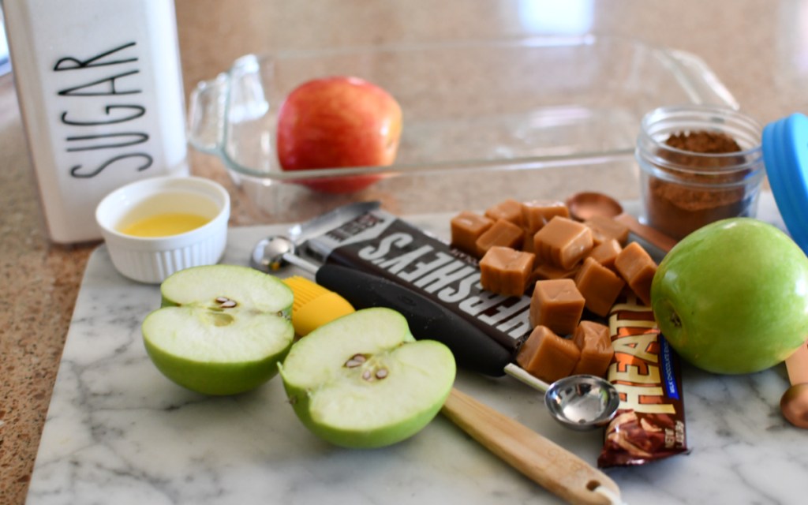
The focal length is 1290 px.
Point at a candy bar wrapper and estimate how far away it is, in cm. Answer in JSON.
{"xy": [643, 390], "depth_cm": 58.0}
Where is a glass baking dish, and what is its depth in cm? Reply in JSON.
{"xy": [460, 120], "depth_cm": 88.4}
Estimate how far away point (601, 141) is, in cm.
85.7
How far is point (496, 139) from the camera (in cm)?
85.8
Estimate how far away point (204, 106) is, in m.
0.80
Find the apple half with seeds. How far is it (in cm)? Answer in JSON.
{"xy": [368, 379], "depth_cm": 55.2}
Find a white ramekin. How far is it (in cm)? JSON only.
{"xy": [168, 247], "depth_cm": 65.8}
